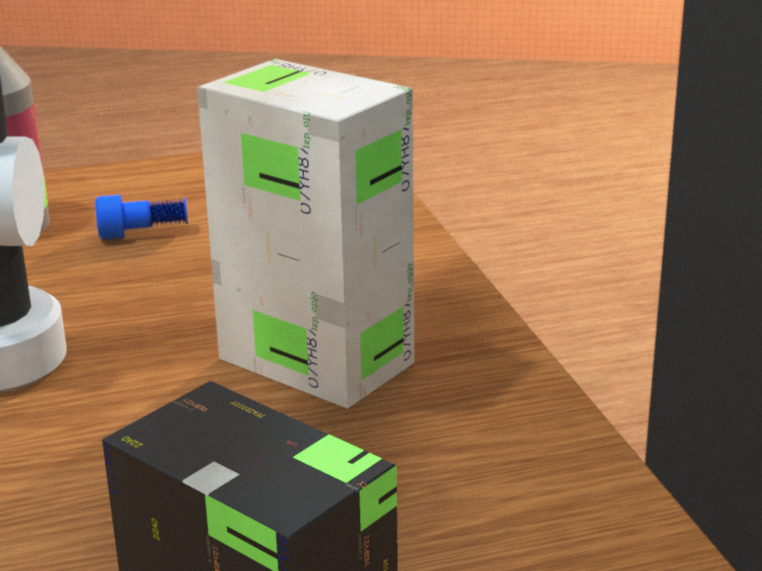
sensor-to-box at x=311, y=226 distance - 70.5 centimeters
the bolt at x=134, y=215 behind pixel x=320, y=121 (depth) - 27.2 centimeters
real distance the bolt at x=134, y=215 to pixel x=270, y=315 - 23.4 centimeters
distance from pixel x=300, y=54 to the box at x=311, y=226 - 288.4 centimeters
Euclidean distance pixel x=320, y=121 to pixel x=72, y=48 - 309.4 centimeters
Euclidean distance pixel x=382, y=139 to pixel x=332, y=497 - 23.5 centimeters
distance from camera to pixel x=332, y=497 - 53.3 centimeters
